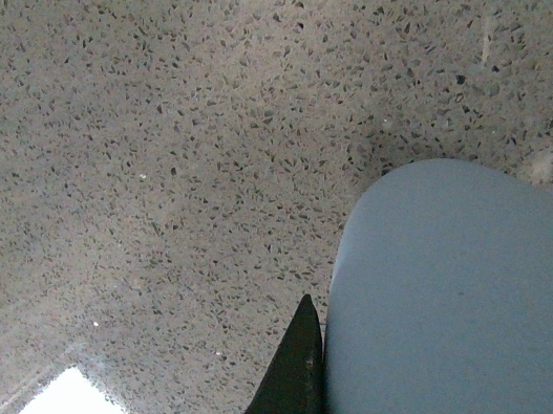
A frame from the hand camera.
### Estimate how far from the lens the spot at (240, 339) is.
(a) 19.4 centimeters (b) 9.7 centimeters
a

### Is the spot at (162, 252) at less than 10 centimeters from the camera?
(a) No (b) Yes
a

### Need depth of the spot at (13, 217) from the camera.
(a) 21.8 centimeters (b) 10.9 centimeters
a

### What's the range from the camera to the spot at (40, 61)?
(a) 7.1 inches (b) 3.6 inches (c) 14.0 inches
a

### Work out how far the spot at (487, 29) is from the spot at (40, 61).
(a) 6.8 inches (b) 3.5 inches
a

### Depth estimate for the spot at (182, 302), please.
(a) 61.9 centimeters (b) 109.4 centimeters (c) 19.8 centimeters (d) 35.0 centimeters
c

